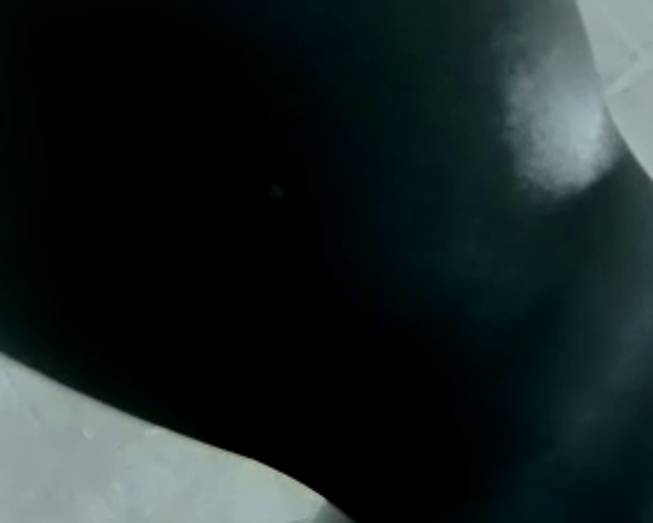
[request] How far from the camera would you say pixel (649, 313) is, in cm? Round it. Just the number.
[reply] 7
[request] camera to pixel (593, 443) distance pls
Report lengths in cm. Round it. Just the number.
[reply] 7
[request] What's the camera depth reading for pixel (651, 415), in cm? Round it. Just the number.
[reply] 7
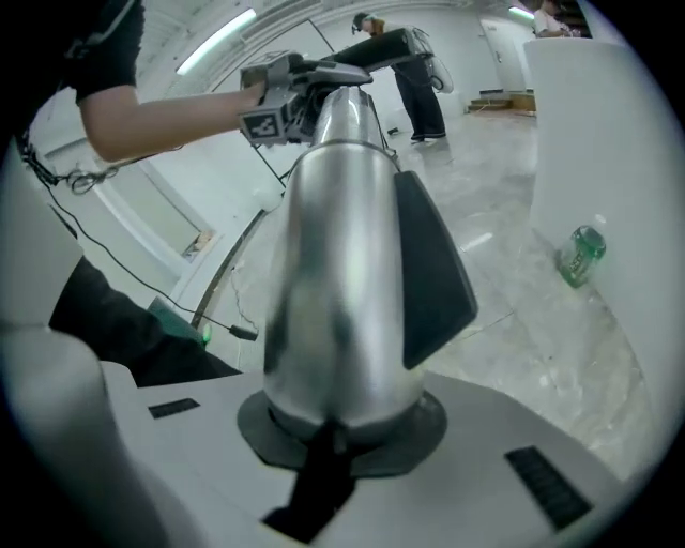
[request] How far from the camera would you say pixel (219, 277) is, in cm? Round it. Just the number.
[reply] 188
[request] camera to pixel (480, 319) distance pls
Report lengths in cm. Round it. Just the number.
[reply] 34
[request] What's the camera depth reading for pixel (457, 150), in cm? Round it. Just the number.
[reply] 94
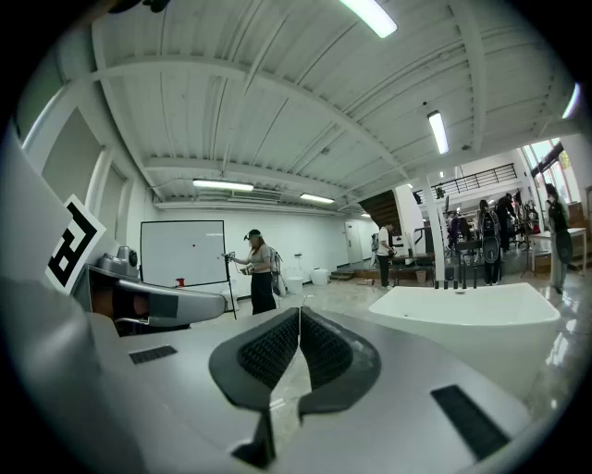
[request] How far from the camera would you say pixel (349, 291) is, in cm? Round it. Just the number.
[reply] 336
[request] camera to pixel (316, 158) distance pls
Report lengths in cm. Round it. Just the number.
[reply] 264
[request] What's the camera depth reading for pixel (371, 283), in cm? Round it. Just the number.
[reply] 363
